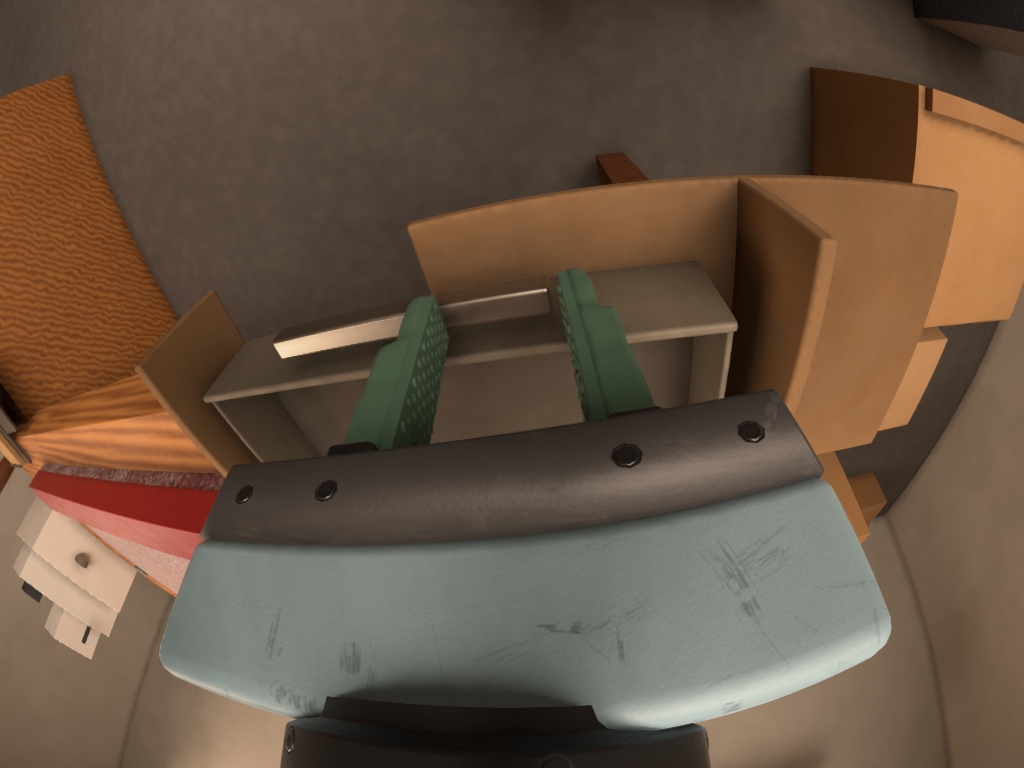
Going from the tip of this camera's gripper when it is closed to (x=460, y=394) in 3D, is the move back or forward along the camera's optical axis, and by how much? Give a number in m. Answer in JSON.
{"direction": "forward", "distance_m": 0.091}

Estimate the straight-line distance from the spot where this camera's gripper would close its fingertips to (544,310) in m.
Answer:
0.016

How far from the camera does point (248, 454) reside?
9.38 inches

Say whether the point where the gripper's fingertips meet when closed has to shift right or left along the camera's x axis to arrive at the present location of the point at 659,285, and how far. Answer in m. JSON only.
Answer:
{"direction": "right", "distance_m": 0.068}

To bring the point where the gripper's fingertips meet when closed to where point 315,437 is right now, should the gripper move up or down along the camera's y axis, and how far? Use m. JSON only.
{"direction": "down", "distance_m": 0.068}

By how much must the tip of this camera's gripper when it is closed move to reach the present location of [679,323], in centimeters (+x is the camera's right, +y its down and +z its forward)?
(6.7, 0.6, -0.4)

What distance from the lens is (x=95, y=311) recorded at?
78.5 centimetres

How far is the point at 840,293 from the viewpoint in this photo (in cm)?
18.1

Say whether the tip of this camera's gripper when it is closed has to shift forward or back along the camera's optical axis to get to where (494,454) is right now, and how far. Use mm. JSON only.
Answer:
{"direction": "back", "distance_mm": 84}

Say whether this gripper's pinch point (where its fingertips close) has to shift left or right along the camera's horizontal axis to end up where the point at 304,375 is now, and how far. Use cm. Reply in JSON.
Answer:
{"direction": "left", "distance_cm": 9.3}

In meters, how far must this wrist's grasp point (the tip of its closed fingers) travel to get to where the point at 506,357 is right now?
0.020

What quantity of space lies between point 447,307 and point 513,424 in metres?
0.117

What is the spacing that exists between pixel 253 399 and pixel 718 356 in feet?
0.868

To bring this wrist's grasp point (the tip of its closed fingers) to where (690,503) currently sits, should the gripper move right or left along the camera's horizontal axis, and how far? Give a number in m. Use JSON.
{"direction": "right", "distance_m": 0.028}

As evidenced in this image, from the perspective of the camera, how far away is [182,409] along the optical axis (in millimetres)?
188

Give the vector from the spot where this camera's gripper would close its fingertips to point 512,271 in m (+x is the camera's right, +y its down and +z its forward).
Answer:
(0.004, -0.026, 0.046)

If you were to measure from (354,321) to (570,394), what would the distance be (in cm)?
12.6

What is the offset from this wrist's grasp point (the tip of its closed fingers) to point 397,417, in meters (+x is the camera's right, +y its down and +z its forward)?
(-0.023, 0.037, -0.052)

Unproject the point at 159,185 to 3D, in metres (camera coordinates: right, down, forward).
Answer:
(-1.030, -0.580, 0.806)

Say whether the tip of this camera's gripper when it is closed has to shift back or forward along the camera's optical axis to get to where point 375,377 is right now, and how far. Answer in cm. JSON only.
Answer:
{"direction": "back", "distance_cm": 3.8}
